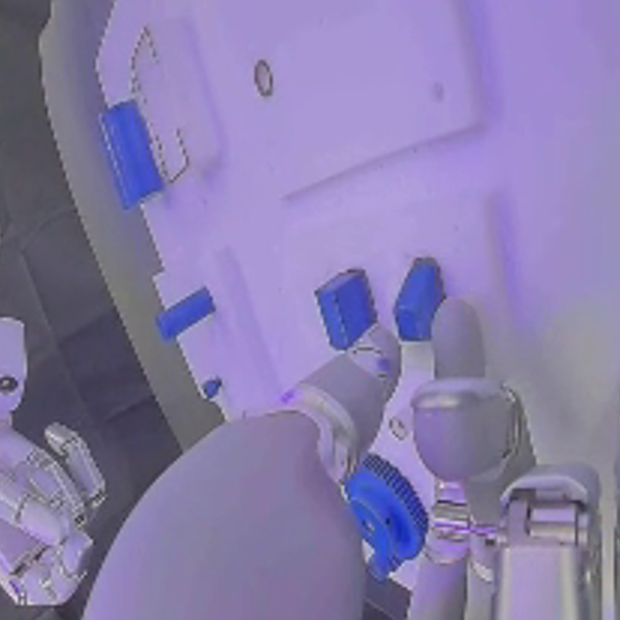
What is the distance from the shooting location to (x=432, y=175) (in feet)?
0.423

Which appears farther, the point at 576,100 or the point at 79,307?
the point at 79,307

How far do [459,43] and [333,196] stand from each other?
3.03 inches

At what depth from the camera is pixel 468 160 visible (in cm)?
11.7

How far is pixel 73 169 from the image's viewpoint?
2.051 feet

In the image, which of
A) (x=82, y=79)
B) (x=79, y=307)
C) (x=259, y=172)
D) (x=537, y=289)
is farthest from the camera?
(x=79, y=307)

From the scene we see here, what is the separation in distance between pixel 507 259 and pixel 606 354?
0.128ft

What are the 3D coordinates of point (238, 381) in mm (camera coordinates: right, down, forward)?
(-55, 42, 309)

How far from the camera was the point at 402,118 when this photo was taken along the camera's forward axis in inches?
4.86

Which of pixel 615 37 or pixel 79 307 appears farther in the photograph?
pixel 79 307

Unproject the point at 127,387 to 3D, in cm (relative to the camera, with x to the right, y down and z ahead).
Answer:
(-56.0, 16.6, 118.8)

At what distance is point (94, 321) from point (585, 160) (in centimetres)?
125.6

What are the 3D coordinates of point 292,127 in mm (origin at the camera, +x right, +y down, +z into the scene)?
(-9, -60, 167)

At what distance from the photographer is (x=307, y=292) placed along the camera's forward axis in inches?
8.14

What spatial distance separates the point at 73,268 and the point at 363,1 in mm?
1201

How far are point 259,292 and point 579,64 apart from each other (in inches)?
7.73

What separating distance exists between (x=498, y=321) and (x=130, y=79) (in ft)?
1.027

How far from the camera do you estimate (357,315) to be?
15.9 cm

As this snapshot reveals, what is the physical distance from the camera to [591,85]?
0.083 metres

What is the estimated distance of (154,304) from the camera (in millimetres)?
498

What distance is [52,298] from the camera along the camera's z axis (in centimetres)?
106.7

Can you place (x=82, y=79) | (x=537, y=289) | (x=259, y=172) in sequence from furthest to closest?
(x=82, y=79) → (x=259, y=172) → (x=537, y=289)

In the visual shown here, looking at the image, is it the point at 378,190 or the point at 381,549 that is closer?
the point at 378,190
